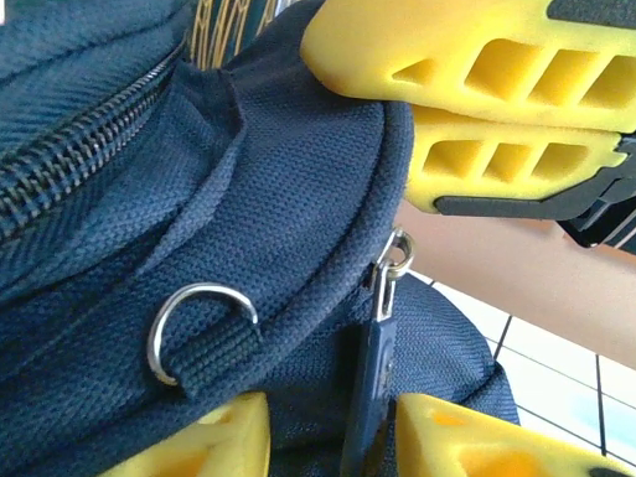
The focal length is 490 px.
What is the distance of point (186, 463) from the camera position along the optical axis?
2.77 inches

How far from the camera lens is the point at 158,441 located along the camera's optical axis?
65mm

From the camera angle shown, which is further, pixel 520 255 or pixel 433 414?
pixel 520 255

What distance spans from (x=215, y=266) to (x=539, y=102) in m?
0.06

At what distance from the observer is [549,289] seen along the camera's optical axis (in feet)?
2.00

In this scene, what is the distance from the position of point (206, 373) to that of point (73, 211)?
27 millimetres

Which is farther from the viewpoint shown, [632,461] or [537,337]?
[537,337]

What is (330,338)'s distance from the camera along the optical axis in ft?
0.27

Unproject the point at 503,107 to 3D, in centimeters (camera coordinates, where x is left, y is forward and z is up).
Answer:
(-3.3, 8.6, 2.3)

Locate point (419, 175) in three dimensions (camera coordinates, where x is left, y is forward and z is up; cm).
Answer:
(-2.0, 9.9, 1.3)

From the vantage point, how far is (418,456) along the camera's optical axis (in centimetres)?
7.2

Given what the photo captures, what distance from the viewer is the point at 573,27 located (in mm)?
76

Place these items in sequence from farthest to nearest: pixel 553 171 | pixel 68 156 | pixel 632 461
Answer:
pixel 632 461, pixel 553 171, pixel 68 156

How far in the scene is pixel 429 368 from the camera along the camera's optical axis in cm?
9.7

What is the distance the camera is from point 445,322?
0.10 metres

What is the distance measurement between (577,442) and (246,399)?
1.303 feet

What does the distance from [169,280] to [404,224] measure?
25.06 inches

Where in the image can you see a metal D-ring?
(195, 330)
